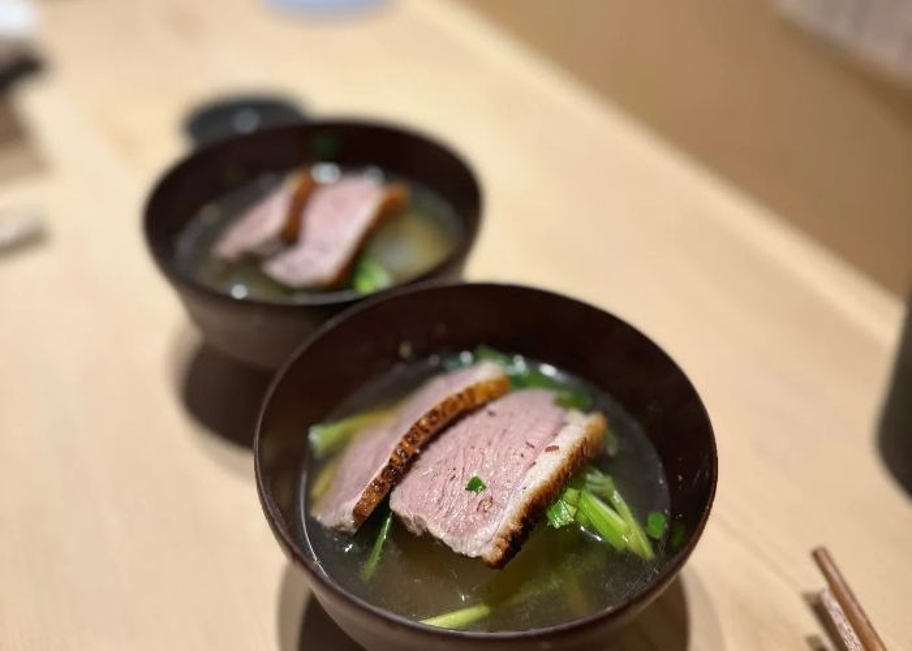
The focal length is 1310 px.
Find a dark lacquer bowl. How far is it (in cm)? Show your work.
Location: (278, 155)
Edge pixels: (166, 275), (452, 152)
Span in pixels = √((452 − 166)² + (275 − 152)²) = 311 px
Physical span ≈ 11.7 cm
Depth = focal length × physical span ÷ span in pixels = 1310 × 11.7 ÷ 311 = 49.3 cm
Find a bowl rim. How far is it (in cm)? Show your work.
Location: (452, 633)
Edge pixels: (257, 434), (695, 547)
Span in pixels = √((695 − 257)² + (547 − 434)²) = 452 px
Physical span ≈ 11.4 cm
Depth = focal length × physical span ÷ span in pixels = 1310 × 11.4 ÷ 452 = 33.0 cm
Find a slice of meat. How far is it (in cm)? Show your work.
Location: (504, 468)
Edge pixels: (411, 530), (598, 413)
Span in pixels = √((598 − 411)² + (530 − 413)²) = 221 px
Physical span ≈ 6.2 cm
Depth = focal length × physical span ÷ span in pixels = 1310 × 6.2 ÷ 221 = 36.8 cm
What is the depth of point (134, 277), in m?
0.527
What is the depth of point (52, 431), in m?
0.456
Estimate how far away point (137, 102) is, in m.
0.649
